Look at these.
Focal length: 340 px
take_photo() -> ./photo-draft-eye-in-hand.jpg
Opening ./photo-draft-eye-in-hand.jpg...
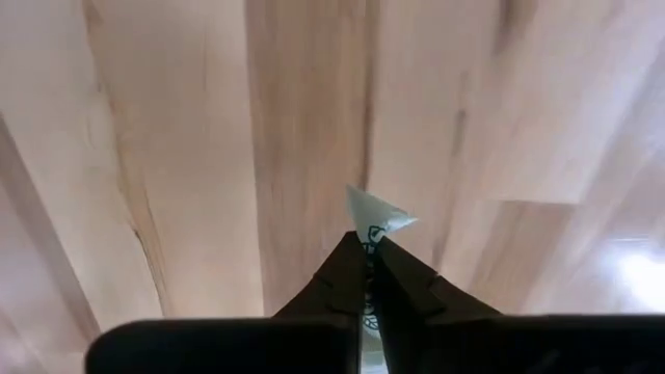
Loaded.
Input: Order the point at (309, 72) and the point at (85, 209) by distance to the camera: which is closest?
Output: the point at (309, 72)
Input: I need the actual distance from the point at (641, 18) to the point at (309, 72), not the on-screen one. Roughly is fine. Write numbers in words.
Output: ten centimetres
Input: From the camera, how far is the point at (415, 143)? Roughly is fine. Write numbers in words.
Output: twelve centimetres
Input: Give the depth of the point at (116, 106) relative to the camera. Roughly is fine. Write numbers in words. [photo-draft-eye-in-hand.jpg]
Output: eleven centimetres
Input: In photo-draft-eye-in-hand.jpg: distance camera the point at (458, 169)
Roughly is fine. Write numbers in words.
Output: twelve centimetres
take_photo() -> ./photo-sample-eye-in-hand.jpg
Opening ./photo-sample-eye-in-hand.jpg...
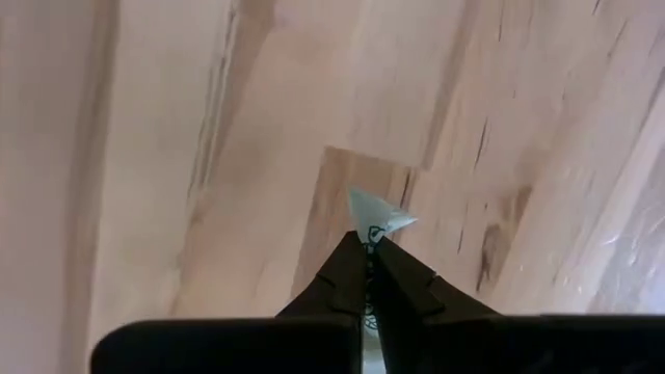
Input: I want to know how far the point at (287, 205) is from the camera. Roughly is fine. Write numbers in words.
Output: fourteen centimetres
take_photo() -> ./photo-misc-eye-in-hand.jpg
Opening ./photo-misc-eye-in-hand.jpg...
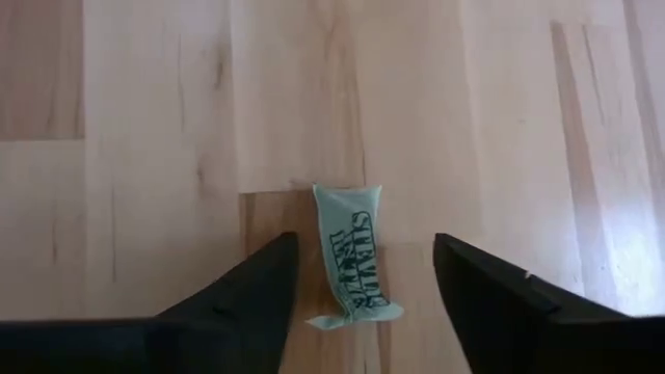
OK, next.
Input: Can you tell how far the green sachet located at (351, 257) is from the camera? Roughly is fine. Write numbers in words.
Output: eleven centimetres
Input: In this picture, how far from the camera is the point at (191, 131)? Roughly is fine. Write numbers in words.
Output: eleven centimetres
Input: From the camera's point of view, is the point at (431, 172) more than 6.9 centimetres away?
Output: yes
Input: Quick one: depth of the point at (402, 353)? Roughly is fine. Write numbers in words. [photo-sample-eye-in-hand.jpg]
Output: seven centimetres
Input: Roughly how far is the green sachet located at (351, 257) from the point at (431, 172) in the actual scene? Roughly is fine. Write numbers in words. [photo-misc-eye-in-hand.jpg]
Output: four centimetres
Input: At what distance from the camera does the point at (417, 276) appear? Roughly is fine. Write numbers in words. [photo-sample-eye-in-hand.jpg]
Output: seven centimetres
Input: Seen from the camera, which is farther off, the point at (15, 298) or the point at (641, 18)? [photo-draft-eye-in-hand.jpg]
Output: the point at (15, 298)
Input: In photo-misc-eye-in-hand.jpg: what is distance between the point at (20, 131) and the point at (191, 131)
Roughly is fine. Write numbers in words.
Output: five centimetres
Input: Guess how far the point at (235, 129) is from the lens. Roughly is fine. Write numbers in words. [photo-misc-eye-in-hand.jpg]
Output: eleven centimetres
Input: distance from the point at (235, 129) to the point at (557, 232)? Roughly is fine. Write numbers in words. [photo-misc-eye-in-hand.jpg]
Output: thirteen centimetres
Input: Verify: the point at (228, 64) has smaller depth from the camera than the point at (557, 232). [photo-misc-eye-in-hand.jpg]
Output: yes
